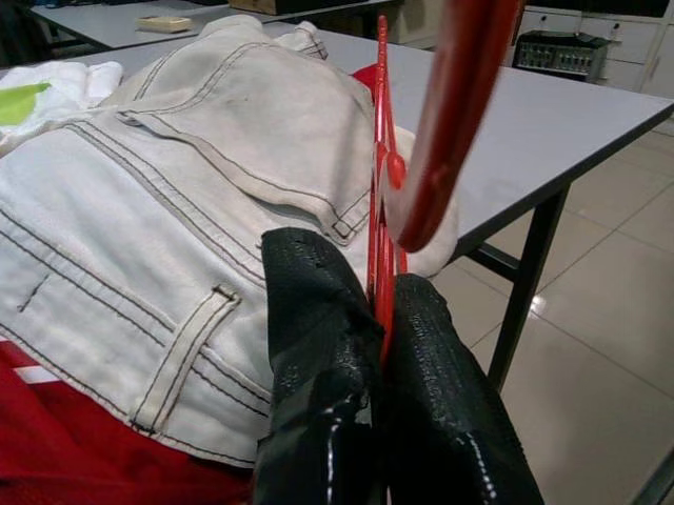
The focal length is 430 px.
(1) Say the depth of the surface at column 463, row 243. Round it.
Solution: 26 cm.
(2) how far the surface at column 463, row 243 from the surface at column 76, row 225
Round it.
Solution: 21 cm.
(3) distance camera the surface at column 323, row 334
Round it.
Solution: 6 cm.
